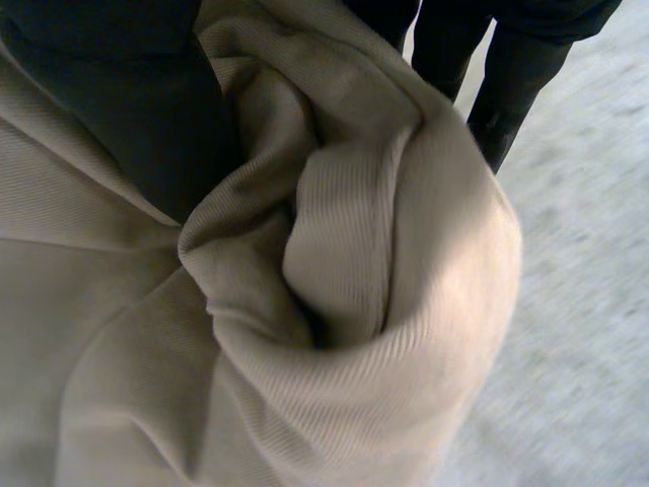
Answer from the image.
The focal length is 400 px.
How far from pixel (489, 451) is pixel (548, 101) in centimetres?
approximately 44.9 cm
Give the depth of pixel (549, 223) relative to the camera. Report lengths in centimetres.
approximately 49.4 cm
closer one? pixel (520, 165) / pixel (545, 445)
pixel (545, 445)
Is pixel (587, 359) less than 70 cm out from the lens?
yes
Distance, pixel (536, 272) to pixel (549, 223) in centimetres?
approximately 6.4 cm
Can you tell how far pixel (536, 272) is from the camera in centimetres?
approximately 48.3 cm
